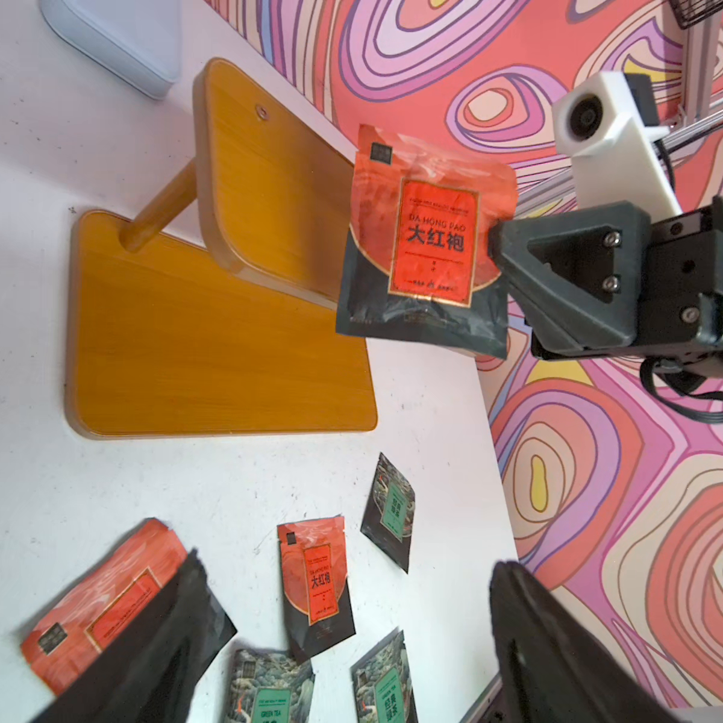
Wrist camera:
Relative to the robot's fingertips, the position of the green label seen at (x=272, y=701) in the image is lower.
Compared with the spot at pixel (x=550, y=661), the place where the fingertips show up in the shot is higher.
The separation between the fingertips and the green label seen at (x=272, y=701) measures 0.238 m.
